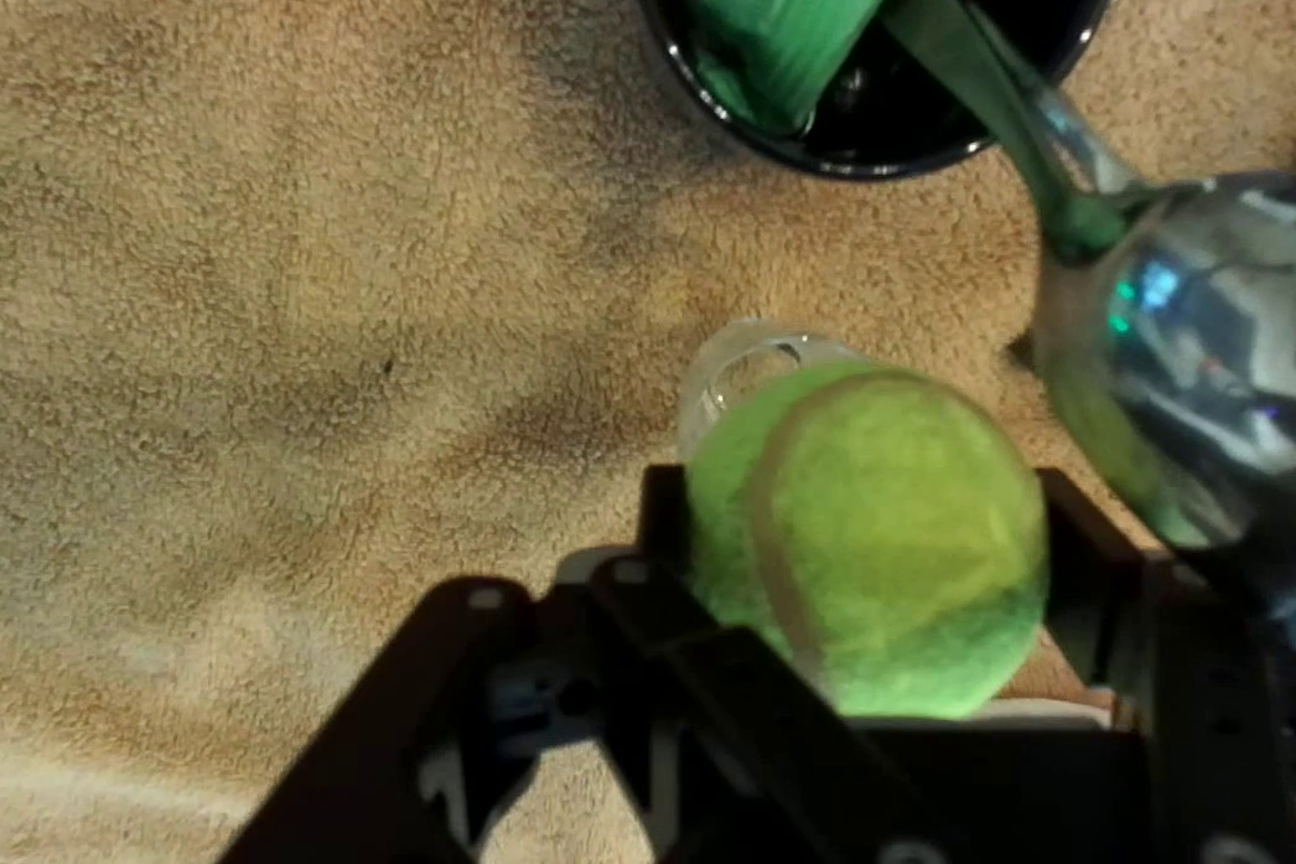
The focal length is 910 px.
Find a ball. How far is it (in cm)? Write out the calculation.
Location: (892, 565)
Edges: (684, 471), (1046, 604)
Size in the image = √((1046 - 684)² + (604 - 471)²) = 386 px
True size ≈ 6.0 cm
Depth = focal length × true size / size in the image = 910 × 6.0 / 386 = 14.1 cm
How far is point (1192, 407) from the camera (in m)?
0.114
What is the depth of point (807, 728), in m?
0.086
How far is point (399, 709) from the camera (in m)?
0.094
